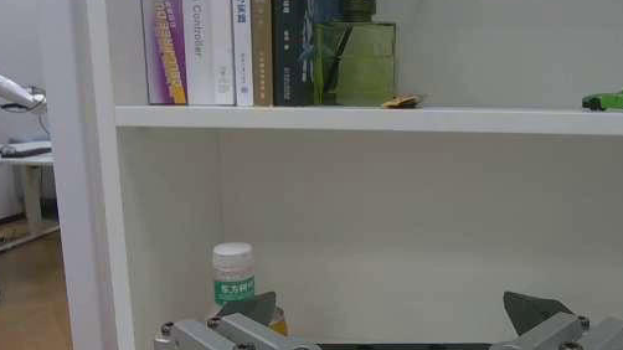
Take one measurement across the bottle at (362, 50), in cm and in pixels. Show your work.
Real span: about 8.5 cm
Endpoints: (317, 50), (395, 50)
Apparent span = 395 - 317 = 78 px
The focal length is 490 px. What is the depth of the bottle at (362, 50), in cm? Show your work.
Distance from the camera = focal length * real span / apparent span = 490 * 8.5 / 78 = 53.4 cm
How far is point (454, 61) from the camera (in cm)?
63.8
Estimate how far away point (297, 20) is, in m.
0.470
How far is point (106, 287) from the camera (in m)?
0.758
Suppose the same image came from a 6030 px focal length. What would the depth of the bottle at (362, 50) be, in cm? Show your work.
Distance from the camera = focal length * real span / apparent span = 6030 * 8.5 / 78 = 657.1 cm
